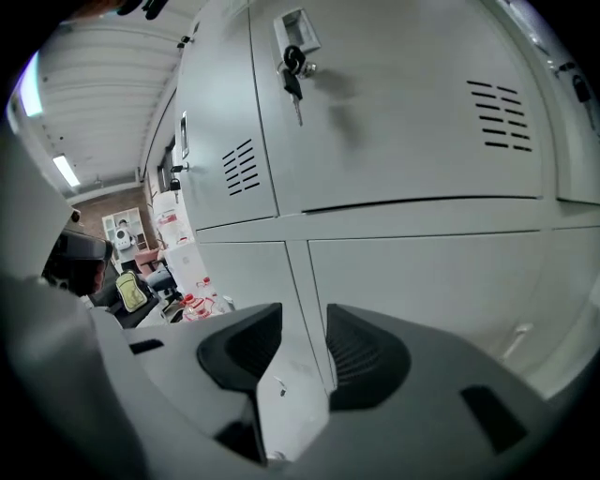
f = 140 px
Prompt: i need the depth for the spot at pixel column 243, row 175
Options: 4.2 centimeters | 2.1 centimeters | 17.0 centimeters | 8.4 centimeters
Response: 17.0 centimeters

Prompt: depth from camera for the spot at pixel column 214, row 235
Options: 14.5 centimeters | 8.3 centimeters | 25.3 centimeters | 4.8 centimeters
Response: 25.3 centimeters

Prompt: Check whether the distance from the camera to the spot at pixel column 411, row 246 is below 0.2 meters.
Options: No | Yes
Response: Yes

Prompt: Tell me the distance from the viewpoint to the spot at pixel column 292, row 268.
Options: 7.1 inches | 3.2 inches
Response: 7.1 inches

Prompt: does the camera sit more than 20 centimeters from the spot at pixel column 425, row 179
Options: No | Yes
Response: No

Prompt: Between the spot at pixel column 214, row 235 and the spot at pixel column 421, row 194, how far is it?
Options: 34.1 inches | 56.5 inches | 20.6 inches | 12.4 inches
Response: 12.4 inches

